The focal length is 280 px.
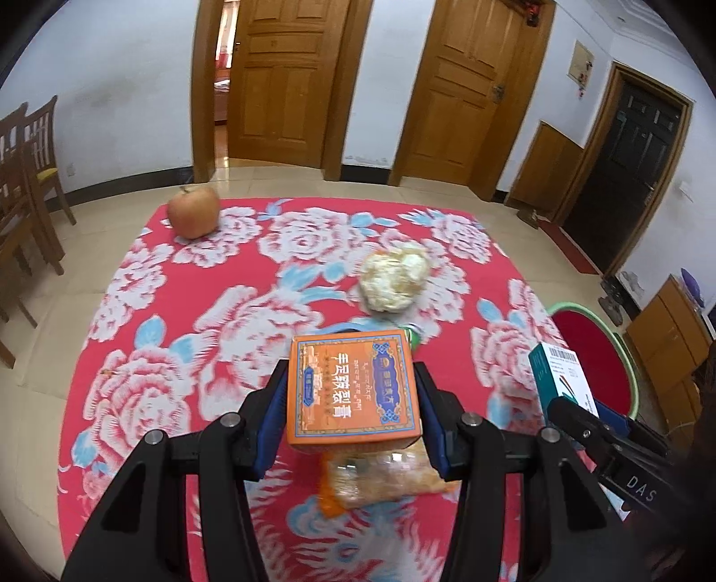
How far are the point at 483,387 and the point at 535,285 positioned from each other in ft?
4.808

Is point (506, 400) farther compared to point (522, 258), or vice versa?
point (522, 258)

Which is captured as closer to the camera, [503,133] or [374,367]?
[374,367]

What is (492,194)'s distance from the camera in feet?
6.703

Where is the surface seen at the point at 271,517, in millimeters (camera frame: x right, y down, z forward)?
(-53, 140, 126)

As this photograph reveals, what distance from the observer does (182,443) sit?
0.063 meters

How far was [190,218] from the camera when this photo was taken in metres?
0.265

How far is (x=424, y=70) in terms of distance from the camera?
123.8cm

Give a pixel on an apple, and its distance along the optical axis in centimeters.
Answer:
[193,217], 26.5 centimeters

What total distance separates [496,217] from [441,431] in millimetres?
2214

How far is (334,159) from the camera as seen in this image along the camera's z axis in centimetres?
164.1

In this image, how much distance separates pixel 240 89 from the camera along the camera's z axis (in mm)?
1422

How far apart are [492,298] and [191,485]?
357 mm

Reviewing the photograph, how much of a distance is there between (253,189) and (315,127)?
2.049ft

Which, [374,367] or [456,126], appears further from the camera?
[456,126]

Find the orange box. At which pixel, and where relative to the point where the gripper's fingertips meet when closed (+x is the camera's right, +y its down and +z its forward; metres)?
(353, 387), offset (0.000, -0.003, -0.038)

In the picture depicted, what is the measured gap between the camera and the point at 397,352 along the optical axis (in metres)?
0.101

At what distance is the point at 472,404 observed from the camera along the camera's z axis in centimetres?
20.9

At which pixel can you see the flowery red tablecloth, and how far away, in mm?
[178, 336], 204 mm

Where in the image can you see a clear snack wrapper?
(384, 474)

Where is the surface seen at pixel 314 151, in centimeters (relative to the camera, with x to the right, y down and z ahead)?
(-29.0, -102.8, 175.3)
